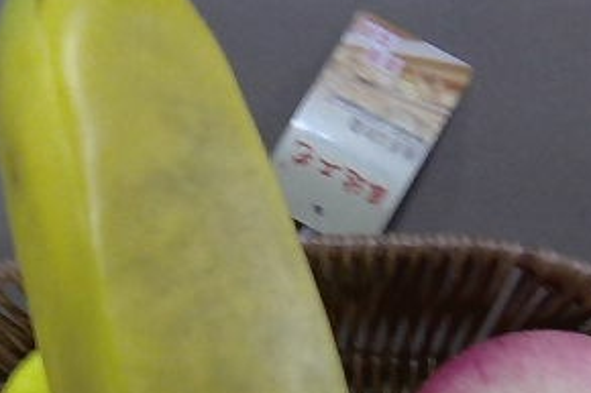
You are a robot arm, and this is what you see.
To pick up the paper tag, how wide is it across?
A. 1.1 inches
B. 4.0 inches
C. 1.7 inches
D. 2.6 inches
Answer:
C
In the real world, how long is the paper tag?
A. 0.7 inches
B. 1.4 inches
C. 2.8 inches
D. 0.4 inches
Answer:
C
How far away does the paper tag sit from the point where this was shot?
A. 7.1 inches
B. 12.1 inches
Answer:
B
